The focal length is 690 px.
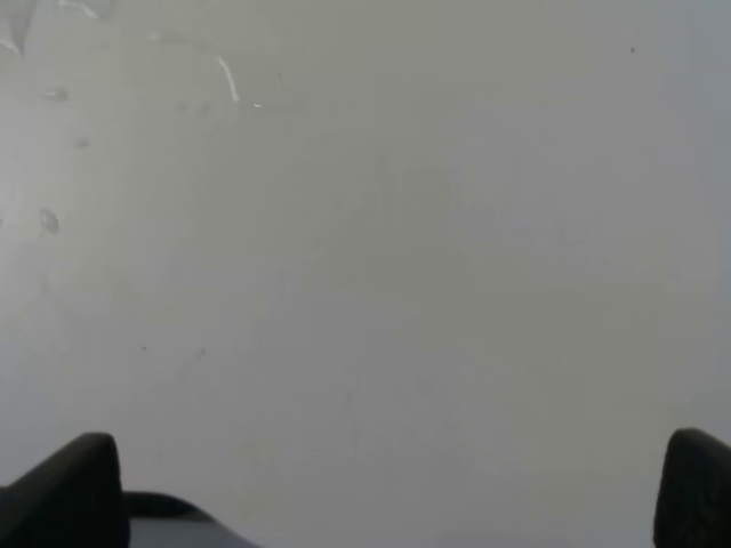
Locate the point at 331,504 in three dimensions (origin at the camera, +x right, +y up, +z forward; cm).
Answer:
(-1.6, -10.3, 31.4)

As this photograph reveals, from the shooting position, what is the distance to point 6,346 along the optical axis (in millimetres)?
321

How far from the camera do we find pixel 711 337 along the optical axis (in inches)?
11.29

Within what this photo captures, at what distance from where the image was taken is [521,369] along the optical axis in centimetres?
29.7

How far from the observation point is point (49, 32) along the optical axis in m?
0.301

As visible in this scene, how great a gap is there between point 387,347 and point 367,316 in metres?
0.016

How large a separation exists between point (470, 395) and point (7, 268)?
214 mm

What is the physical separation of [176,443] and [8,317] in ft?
0.312

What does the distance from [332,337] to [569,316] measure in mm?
101

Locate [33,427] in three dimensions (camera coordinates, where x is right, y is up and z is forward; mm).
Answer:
(-154, -71, 325)

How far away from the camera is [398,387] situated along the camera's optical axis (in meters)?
0.304

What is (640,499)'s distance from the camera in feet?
0.981

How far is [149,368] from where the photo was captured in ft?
1.033

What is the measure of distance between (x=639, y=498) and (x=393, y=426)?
10.8cm

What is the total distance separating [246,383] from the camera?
0.311 meters

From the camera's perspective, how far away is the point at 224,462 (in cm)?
31.7

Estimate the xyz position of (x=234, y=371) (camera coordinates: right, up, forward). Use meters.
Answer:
(-0.059, -0.043, 0.311)

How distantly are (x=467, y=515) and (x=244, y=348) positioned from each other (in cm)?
12.2
